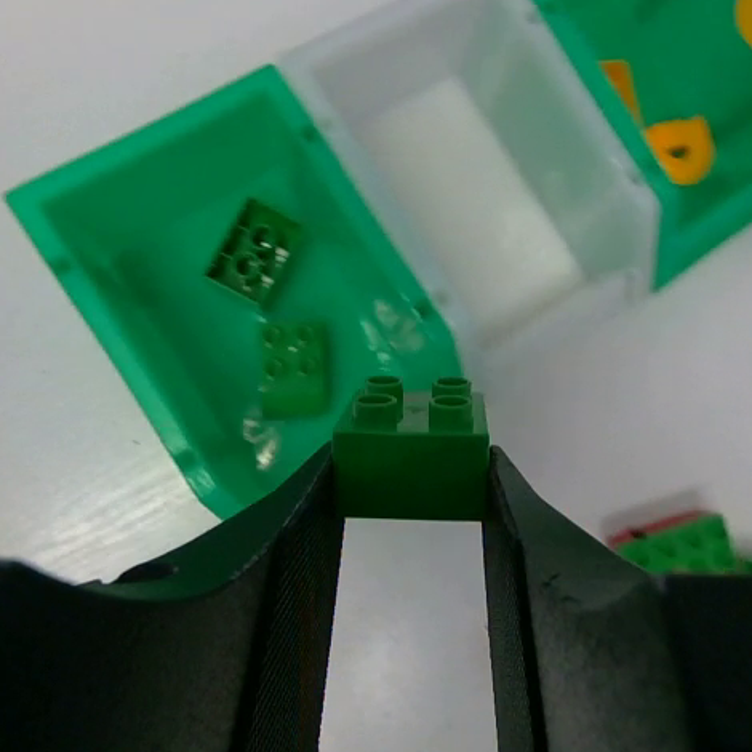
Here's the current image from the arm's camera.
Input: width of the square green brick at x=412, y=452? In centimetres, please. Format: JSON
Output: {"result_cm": 3.2}
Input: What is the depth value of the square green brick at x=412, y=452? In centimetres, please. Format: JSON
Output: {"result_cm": 12.8}
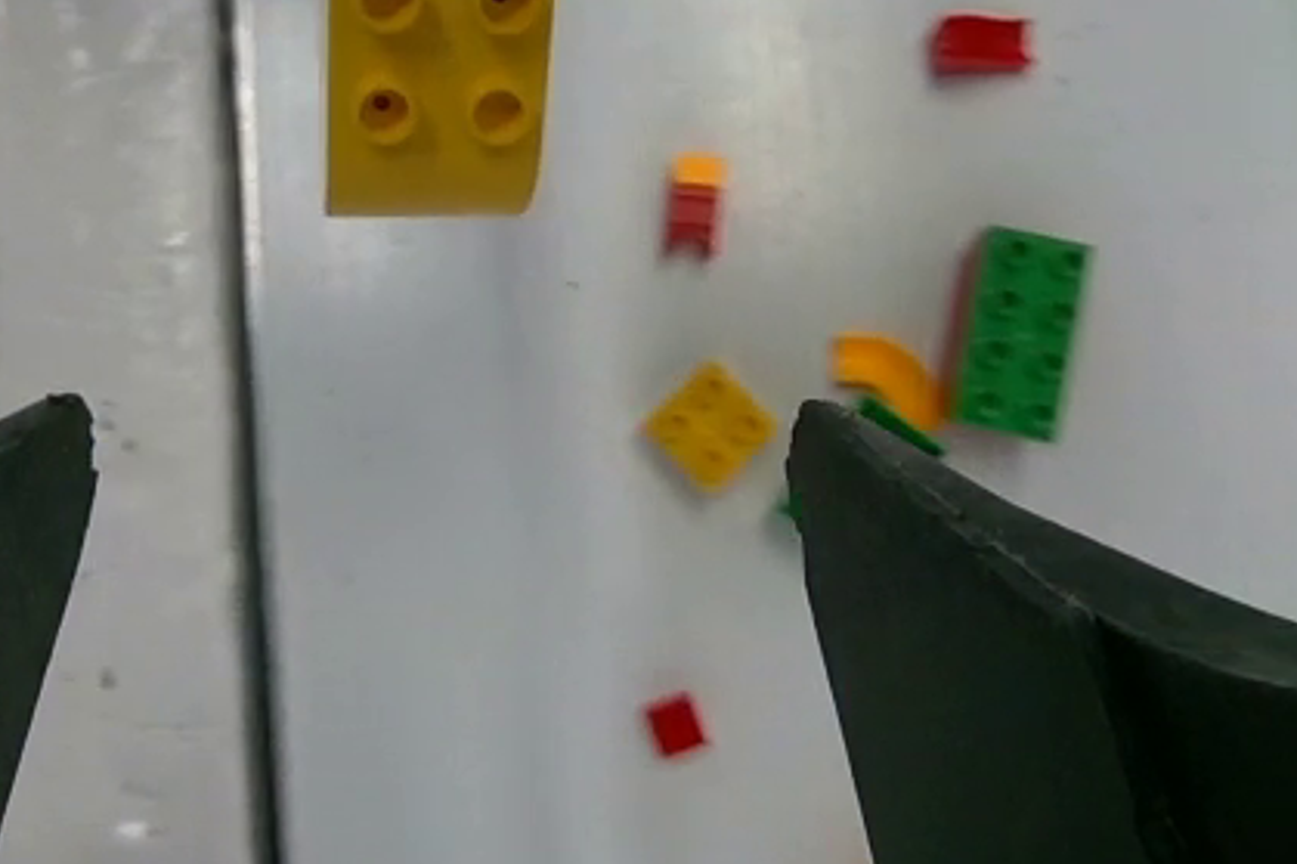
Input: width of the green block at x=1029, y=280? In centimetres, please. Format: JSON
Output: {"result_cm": 3.5}
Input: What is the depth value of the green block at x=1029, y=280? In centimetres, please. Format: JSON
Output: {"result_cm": 37.7}
